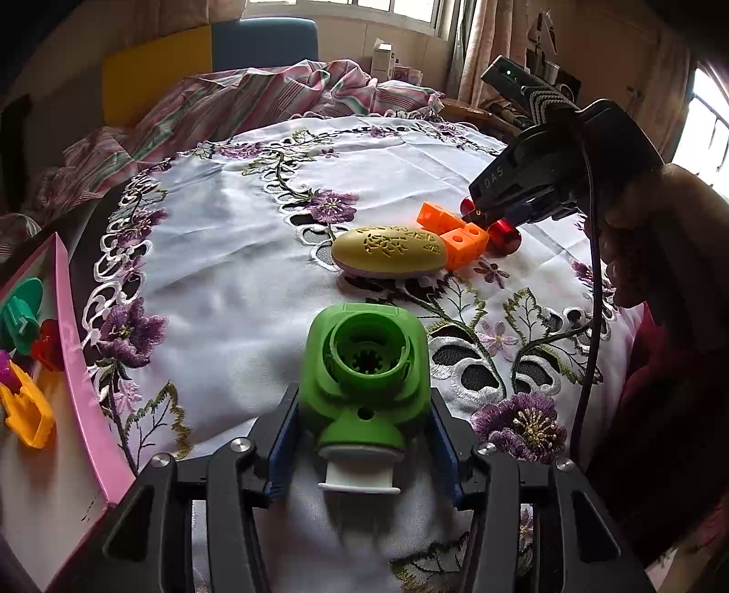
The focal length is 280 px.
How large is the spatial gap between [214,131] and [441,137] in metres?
0.484

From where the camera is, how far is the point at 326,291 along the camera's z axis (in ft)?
0.552

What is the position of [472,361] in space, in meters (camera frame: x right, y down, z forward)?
(0.061, 0.023, 0.144)

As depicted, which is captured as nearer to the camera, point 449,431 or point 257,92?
point 449,431

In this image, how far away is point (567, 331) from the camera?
6.52 inches

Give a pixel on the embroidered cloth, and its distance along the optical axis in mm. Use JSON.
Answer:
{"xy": [237, 219], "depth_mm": 213}

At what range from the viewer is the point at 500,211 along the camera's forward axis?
17.6cm

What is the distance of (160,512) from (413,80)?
159.6cm

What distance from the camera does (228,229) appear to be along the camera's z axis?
20.2 cm

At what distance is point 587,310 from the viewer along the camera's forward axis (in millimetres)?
184

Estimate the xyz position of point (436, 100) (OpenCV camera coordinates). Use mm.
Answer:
(194, -568, 544)

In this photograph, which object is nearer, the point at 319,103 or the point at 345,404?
the point at 345,404

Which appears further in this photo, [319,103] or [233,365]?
[319,103]

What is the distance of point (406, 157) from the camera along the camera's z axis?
0.346 meters

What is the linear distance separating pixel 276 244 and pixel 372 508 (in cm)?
17.7

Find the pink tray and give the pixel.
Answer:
(87,388)

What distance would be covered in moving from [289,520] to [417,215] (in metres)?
0.247

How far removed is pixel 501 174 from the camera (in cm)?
13.2

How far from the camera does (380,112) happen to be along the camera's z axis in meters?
0.490
